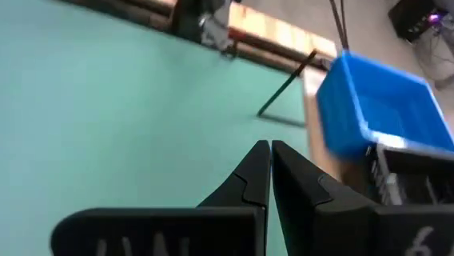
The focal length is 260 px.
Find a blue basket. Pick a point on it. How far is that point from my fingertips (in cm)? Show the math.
Where the fingertips would meet: at (276, 156), depth: about 10.9 cm
Blue basket: at (377, 104), depth: about 37.4 cm
Ahead = object depth - fingertip depth = 37.4 - 10.9 = 26.5 cm
Right of the fingertips: about 17.2 cm
Down from the fingertips: about -3.0 cm
Distance = sqrt(ahead^2 + right^2 + down^2) = sqrt(26.5^2 + 17.2^2 + (-3.0)^2) = 31.7 cm
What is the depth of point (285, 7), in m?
2.410
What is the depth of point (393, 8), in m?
3.353
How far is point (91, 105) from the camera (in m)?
0.371
